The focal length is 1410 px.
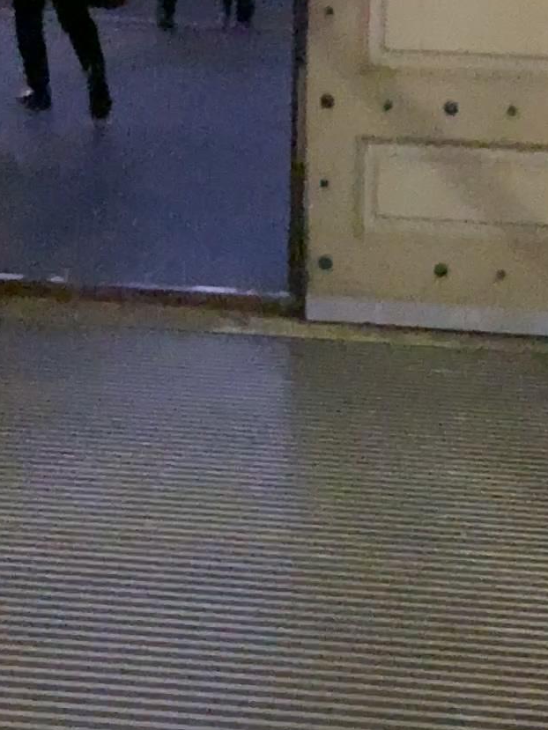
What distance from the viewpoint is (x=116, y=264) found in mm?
4721

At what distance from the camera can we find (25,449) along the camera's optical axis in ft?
11.9

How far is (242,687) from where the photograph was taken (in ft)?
8.78

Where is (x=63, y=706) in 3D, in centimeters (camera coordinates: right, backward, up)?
(-38, -262, -62)

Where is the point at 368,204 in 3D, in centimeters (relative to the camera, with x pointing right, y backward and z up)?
(29, -429, 49)

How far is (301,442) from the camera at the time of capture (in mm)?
3649

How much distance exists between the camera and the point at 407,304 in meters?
4.38

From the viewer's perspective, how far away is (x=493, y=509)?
3314mm

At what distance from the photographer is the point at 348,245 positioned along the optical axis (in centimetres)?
435

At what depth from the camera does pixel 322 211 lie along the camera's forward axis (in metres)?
4.33

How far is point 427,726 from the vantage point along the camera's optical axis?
8.38 feet
